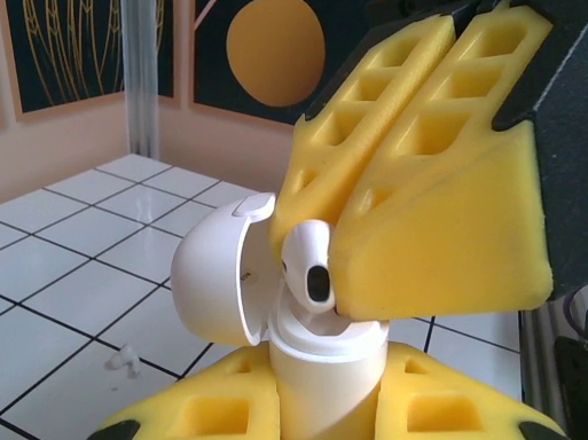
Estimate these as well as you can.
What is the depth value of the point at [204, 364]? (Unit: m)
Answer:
0.433 m
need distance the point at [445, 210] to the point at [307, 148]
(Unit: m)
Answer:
0.036 m
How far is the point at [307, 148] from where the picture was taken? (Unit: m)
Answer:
0.095 m
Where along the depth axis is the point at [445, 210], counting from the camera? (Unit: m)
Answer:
0.067 m
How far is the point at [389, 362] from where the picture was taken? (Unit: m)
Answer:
0.079 m
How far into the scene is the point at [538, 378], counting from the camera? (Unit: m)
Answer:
0.460 m
